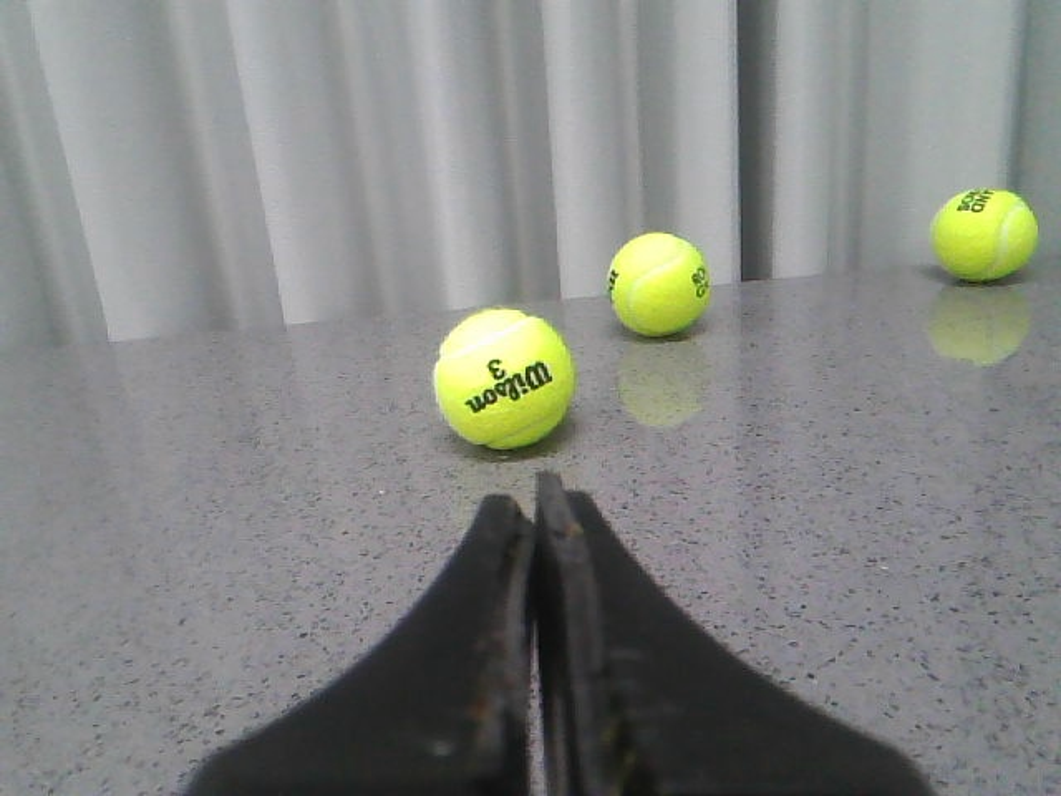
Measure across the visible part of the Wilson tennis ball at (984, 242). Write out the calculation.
Physical span ≈ 6.4 cm
Endpoints: (984, 189), (984, 281)
Span in pixels = 281 - 189 = 92 px
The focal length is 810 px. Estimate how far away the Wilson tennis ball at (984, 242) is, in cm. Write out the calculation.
Distance from the camera = focal length · physical span / span in pixels = 810 · 6.4 / 92 = 56.3 cm
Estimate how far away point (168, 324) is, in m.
0.673
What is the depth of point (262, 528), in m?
0.347
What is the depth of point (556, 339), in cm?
38.8
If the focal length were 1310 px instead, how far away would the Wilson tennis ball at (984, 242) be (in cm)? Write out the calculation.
Distance from the camera = focal length · physical span / span in pixels = 1310 · 6.4 / 92 = 91.1 cm
